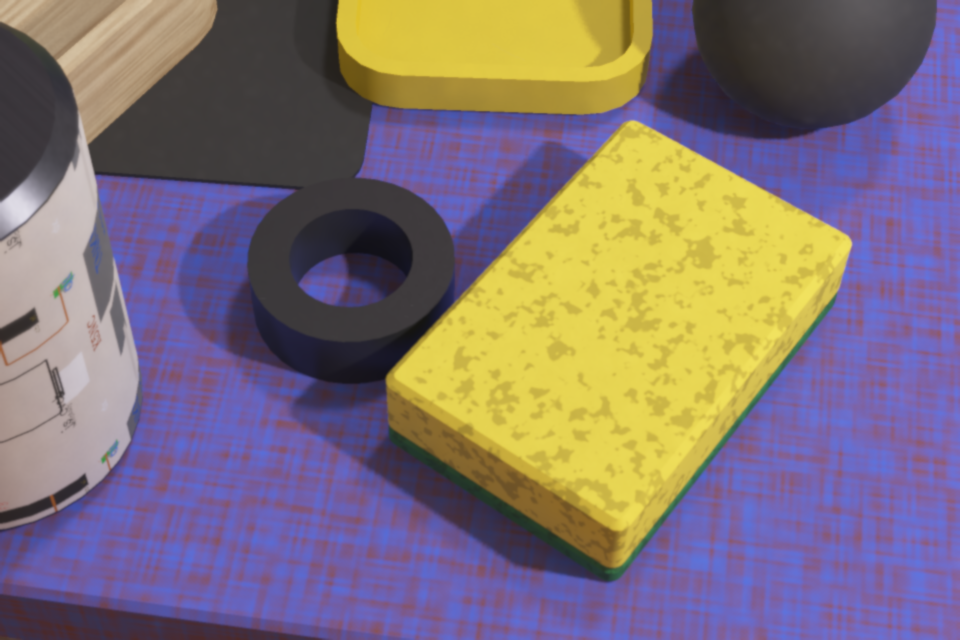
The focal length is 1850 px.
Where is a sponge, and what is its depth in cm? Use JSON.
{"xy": [616, 346], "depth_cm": 45.1}
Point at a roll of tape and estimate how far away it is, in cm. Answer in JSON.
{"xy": [341, 231], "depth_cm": 49.3}
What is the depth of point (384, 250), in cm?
49.7
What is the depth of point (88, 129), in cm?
51.7
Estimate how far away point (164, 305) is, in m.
0.49
